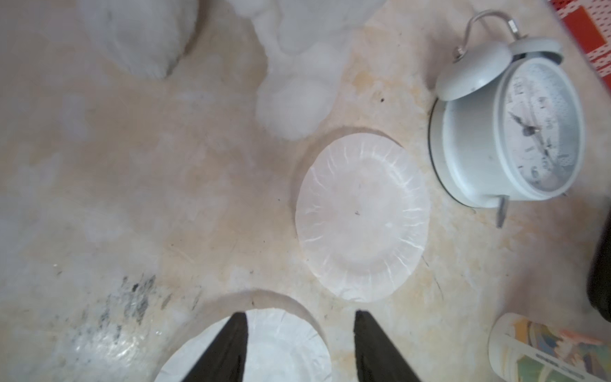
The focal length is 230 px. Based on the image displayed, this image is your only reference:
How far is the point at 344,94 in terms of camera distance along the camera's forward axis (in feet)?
0.603

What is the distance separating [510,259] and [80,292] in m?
0.355

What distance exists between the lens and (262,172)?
16.1 centimetres

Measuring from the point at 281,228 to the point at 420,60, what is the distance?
0.183 m

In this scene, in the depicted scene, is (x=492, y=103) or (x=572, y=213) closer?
(x=492, y=103)

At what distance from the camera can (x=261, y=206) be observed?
0.159 meters

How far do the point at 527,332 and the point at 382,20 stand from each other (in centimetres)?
28.4

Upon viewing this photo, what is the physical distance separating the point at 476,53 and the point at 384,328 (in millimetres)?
206

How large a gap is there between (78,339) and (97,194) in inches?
2.92

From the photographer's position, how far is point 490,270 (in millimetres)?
235

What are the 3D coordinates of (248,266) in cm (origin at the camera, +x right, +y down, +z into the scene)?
(-3.8, 4.7, 15.5)

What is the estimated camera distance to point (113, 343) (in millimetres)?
129

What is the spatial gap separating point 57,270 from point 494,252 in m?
0.340

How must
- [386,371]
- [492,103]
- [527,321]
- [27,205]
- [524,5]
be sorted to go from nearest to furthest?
1. [386,371]
2. [27,205]
3. [492,103]
4. [527,321]
5. [524,5]

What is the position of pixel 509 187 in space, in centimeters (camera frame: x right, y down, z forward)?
(15.3, -0.2, 18.0)

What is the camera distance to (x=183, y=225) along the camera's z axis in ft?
0.469

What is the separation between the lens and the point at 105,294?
0.128 metres

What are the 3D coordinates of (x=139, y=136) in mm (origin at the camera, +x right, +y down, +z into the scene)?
(-98, -30, 136)

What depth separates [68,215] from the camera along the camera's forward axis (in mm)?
124

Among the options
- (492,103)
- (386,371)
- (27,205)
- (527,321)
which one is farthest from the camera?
(527,321)

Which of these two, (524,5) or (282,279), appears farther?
(524,5)

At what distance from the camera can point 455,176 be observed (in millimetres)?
200

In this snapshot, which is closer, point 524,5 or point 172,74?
point 172,74
